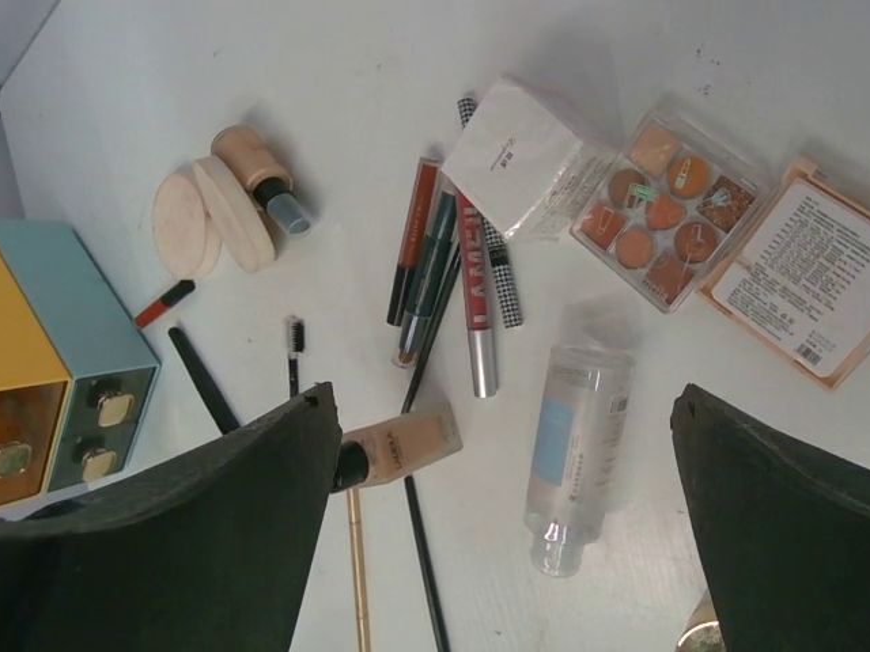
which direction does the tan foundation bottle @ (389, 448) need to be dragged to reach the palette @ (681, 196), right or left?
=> right
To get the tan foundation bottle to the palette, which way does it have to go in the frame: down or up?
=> up
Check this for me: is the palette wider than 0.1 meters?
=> no
